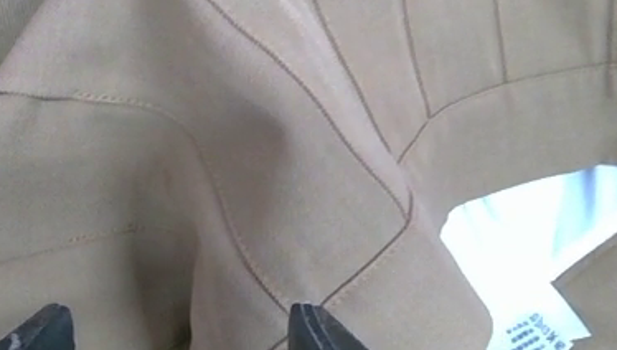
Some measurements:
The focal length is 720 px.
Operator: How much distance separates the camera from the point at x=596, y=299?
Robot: Somewhere near 30.5 cm.
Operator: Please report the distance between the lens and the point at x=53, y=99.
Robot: 17.5 cm from the camera.
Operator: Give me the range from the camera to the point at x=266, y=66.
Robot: It's roughly 17.4 cm from the lens.
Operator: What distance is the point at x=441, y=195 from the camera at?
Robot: It's 26.6 cm away.
